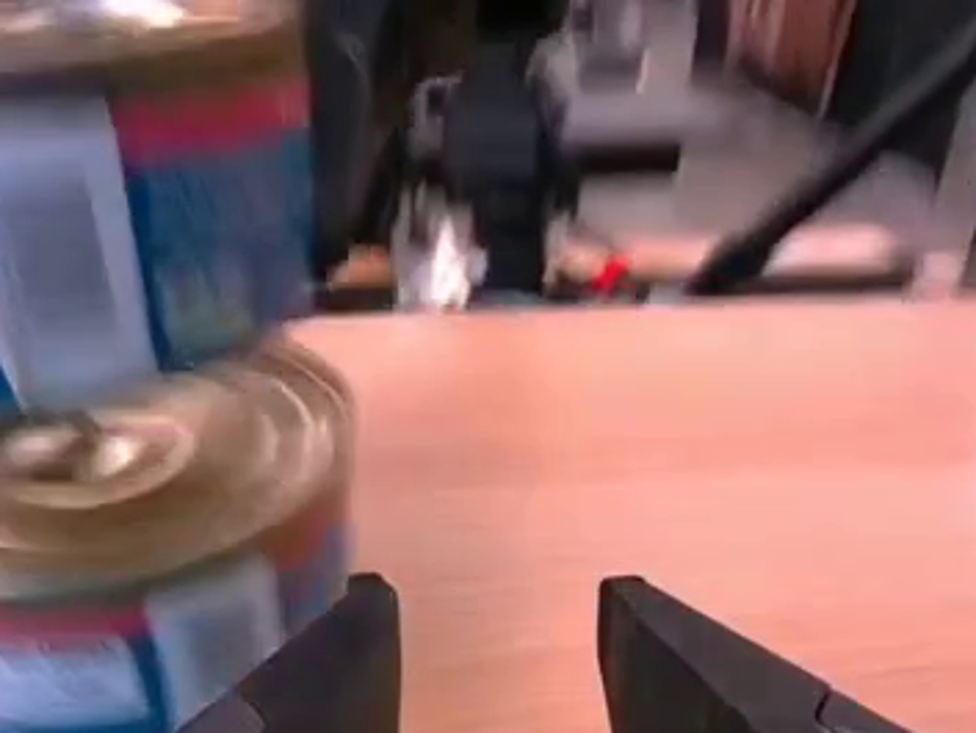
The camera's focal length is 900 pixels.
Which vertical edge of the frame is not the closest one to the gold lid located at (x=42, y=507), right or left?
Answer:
right
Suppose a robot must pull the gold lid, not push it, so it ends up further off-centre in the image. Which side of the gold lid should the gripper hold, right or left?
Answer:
left
